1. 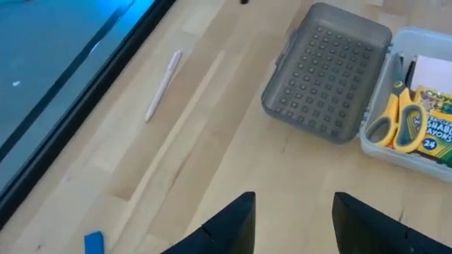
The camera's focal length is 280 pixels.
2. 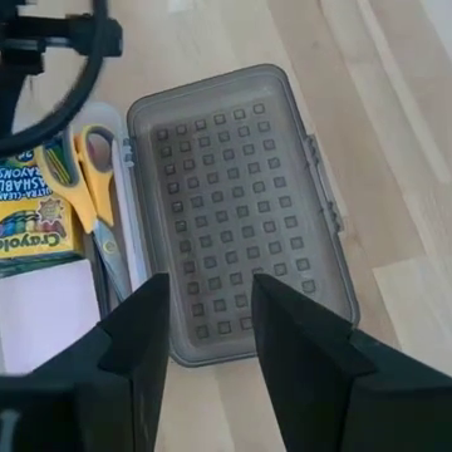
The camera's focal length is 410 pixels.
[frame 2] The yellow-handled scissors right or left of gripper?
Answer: left
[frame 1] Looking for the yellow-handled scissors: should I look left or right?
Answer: right
